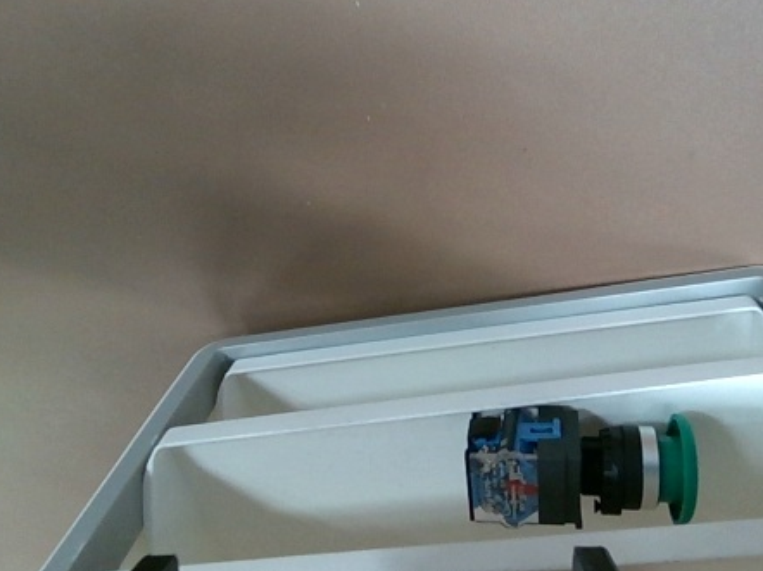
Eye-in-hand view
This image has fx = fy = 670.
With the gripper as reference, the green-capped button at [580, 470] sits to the right.
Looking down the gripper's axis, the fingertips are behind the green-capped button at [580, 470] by 58 millimeters.
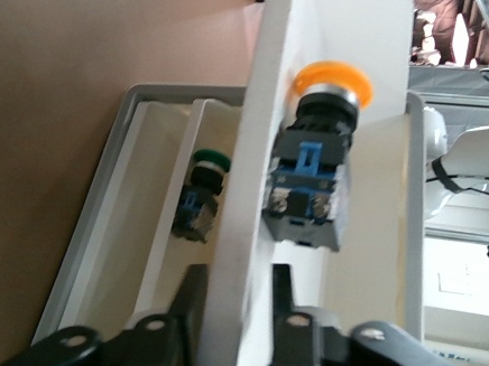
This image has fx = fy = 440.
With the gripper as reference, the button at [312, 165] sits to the right.
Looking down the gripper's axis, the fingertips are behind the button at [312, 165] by 12 millimeters.
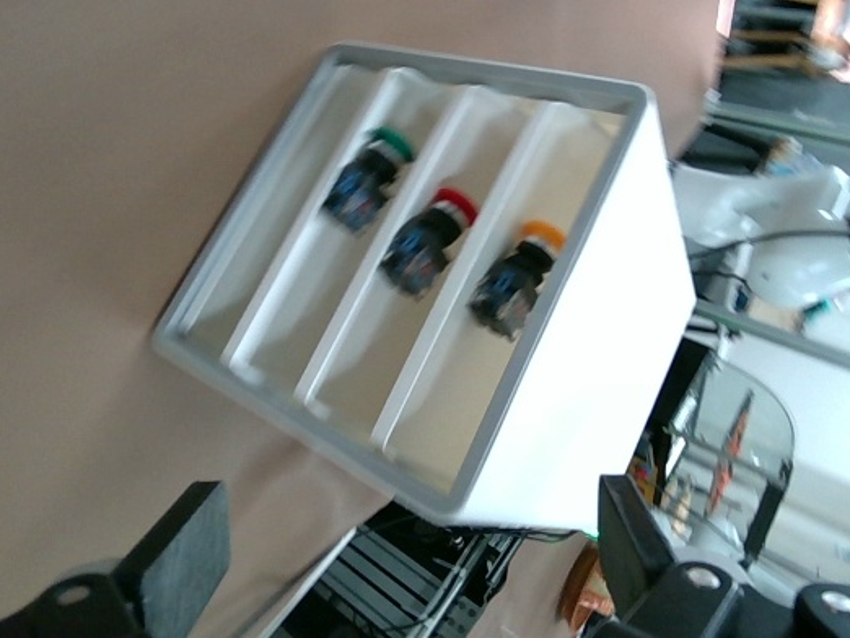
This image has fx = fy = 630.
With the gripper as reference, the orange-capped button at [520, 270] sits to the right.
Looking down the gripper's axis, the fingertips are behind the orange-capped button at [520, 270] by 256 millimeters.
